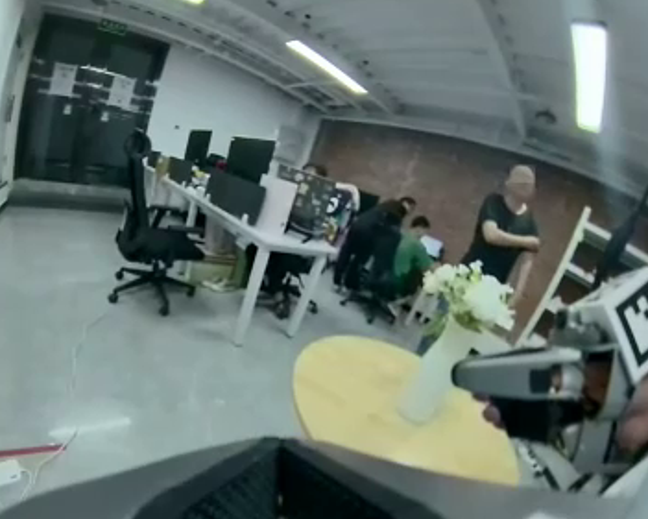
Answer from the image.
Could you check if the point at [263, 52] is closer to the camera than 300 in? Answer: yes
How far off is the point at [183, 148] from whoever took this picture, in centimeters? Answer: about 405.2 cm
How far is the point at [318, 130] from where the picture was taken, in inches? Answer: about 222.0 in
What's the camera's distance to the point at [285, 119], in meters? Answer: about 5.109 m
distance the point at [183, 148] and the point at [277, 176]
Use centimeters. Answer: about 337.5 cm
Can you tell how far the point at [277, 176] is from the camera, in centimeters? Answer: about 164.2 cm
